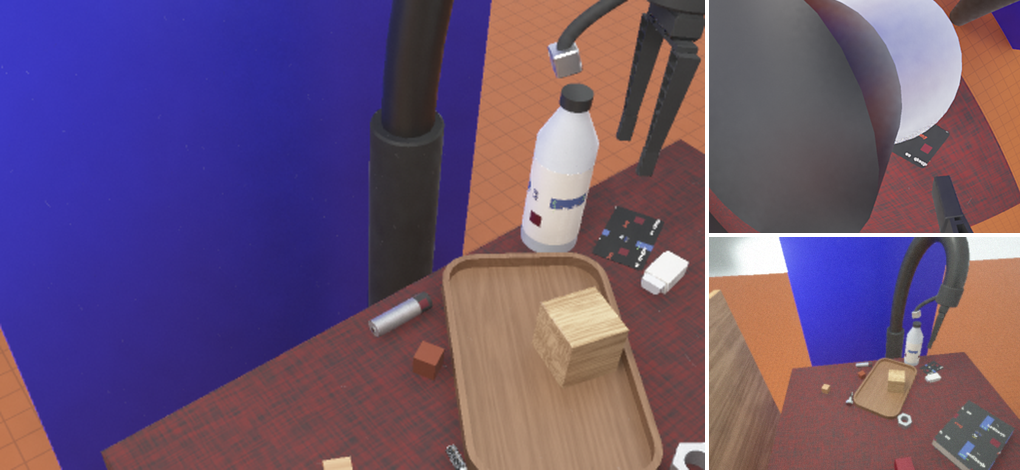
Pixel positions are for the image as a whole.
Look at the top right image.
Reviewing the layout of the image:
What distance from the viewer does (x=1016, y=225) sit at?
110.5 cm

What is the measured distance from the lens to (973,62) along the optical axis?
855 millimetres

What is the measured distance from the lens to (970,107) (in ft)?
0.600

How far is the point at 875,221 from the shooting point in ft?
0.909

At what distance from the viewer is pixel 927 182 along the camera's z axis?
22.7 centimetres

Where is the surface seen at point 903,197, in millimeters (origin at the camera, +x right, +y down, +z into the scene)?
(49, 106, 245)

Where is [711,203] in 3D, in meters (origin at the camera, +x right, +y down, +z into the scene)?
(-0.500, 0.278, 0.487)

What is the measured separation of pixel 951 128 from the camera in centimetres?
19.6

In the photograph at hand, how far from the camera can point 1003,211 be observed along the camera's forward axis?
0.696 ft

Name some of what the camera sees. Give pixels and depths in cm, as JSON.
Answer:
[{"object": "bottle", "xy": [807, 96], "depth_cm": 1.2}]

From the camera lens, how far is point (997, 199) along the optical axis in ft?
0.687
